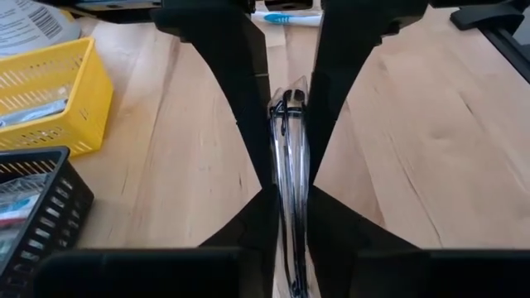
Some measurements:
In the wrist camera image, the vertical offset of the blue-and-white toothbrush at [286, 17] from the gripper's pointing line is 9.8 cm up.
Ignoring sideways offset, the blue-and-white toothbrush at [286, 17] is ahead of the fingertips along the gripper's axis by 27.2 cm.
